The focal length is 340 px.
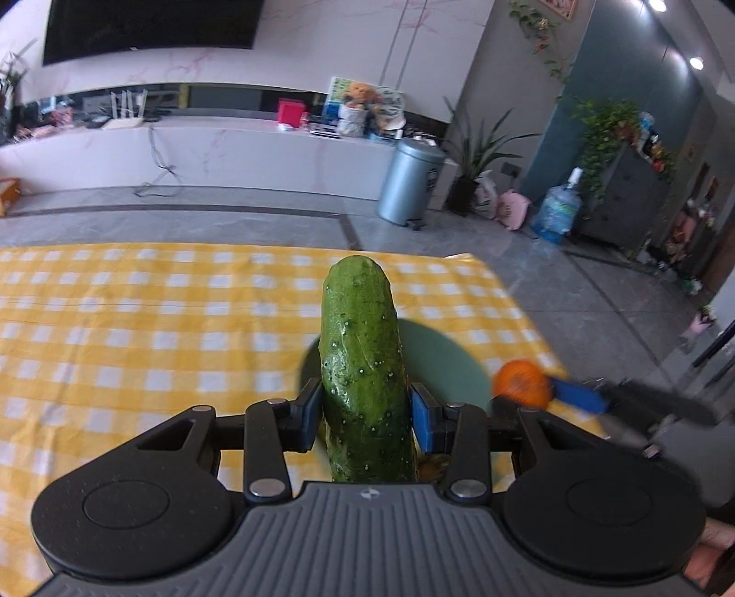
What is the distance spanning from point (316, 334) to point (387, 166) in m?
1.472

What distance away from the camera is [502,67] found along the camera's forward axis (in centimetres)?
159.9

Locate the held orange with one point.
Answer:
(522,384)

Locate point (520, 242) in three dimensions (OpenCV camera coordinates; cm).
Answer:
(95.9, -40.7, 199.3)

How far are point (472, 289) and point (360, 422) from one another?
1.661ft

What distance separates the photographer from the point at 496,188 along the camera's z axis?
86.64 inches

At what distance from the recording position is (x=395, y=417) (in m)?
0.130

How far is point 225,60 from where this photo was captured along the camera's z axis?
1.247m

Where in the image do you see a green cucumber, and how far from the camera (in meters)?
[360,366], 0.136 meters

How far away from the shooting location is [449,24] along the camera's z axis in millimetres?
1361

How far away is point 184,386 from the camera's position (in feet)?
1.016

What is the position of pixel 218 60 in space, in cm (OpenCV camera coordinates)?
(-73.6, -120.5, 123.5)

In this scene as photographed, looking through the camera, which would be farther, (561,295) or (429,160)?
(561,295)

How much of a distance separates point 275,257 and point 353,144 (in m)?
1.259

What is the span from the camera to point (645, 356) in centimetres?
144.4

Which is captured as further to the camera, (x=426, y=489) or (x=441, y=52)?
(x=441, y=52)

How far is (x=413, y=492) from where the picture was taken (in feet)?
0.196

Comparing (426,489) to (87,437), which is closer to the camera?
(426,489)

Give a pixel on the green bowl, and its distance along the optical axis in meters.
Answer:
(441,362), 0.365 meters

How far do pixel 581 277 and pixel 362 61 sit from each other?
6.023ft
